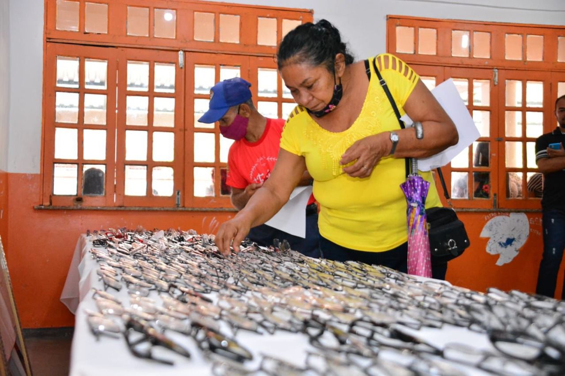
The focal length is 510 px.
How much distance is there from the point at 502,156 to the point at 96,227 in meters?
4.03

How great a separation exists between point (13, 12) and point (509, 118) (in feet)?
16.0

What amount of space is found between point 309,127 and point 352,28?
3373 mm

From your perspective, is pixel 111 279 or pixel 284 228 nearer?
pixel 111 279

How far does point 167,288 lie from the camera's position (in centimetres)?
126

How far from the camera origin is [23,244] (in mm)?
4438

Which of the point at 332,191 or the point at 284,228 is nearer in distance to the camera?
the point at 332,191

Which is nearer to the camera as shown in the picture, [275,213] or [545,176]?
[275,213]

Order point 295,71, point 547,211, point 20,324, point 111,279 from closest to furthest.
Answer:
1. point 111,279
2. point 295,71
3. point 20,324
4. point 547,211

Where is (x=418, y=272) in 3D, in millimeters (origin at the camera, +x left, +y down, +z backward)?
(-473, 293, -1769)

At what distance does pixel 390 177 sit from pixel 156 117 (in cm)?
329

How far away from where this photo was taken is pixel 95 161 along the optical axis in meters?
4.60

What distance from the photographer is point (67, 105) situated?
4.61 meters

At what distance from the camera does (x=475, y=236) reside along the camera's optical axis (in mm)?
5109

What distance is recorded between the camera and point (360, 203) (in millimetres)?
1948

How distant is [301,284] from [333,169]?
719 mm

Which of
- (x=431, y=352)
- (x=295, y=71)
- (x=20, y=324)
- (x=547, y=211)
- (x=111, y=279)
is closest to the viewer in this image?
(x=431, y=352)

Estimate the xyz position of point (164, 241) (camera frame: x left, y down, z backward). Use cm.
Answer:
(59, 27, -255)

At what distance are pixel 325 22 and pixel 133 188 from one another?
10.5 feet

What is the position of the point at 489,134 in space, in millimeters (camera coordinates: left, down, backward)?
(-2129, -550, -5242)

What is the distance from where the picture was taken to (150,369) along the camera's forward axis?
0.73 metres

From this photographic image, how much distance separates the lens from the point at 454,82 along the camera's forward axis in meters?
5.37

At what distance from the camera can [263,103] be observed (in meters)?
4.97
